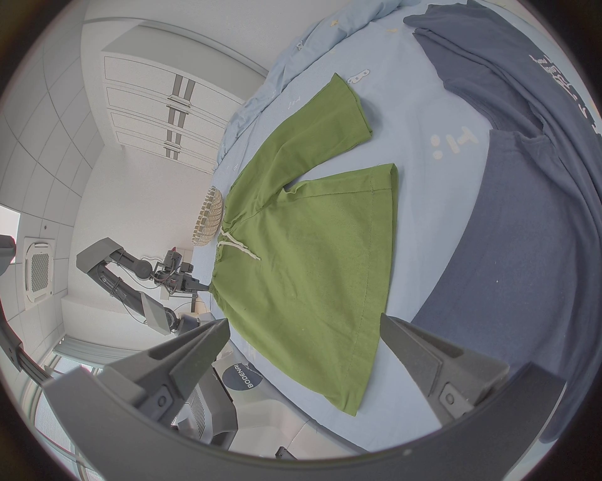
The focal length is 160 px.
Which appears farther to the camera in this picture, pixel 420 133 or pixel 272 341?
pixel 272 341

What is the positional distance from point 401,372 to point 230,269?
0.39 metres

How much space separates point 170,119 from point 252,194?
1.86 metres

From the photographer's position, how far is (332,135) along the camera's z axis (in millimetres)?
199

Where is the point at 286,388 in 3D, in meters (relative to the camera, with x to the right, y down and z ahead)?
(-0.021, 0.224, 0.194)

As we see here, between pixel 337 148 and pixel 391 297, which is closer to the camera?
pixel 391 297

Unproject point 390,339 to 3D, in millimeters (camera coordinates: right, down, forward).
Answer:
(51, 55, 76)

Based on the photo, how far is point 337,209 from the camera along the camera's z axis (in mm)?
188

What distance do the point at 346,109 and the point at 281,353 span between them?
0.34 metres

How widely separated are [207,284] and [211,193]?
1.234 feet

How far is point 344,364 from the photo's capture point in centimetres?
13.6

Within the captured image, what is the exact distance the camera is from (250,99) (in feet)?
2.12

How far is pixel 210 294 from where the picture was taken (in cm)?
54.5

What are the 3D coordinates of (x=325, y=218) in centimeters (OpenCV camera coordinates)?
(3.2, -2.9, 20.4)

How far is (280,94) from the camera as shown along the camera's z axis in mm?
519

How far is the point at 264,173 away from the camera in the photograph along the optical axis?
0.38 metres

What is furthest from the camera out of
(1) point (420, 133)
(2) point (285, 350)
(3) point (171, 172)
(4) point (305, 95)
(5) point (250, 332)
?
(3) point (171, 172)

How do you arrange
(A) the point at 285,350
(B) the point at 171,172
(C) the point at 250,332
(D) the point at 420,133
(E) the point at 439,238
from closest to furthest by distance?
(E) the point at 439,238
(D) the point at 420,133
(A) the point at 285,350
(C) the point at 250,332
(B) the point at 171,172

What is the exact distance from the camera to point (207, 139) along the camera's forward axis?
151.6 cm

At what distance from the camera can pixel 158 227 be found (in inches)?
97.10

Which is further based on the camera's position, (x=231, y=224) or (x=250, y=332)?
(x=231, y=224)

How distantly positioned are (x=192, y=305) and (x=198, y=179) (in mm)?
2685

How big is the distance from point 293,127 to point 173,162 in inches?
113.45
